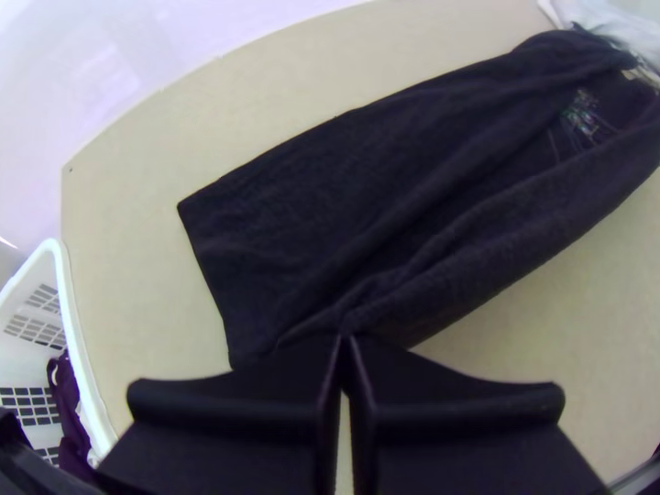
The estimated depth of point column 548, row 345 from the camera is 21.0cm.
Checking point column 165, row 216 against point column 148, row 16, the one with less depth is point column 165, row 216.
From the lens, point column 457, row 71 is about 30.2cm away.
